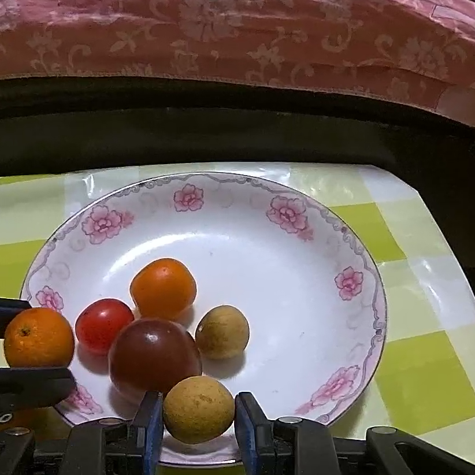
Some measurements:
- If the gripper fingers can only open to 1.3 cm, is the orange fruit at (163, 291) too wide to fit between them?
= yes
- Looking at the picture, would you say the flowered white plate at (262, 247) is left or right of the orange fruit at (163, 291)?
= right
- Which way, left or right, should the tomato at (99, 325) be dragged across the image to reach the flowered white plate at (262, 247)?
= right
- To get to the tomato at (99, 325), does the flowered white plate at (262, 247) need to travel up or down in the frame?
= down
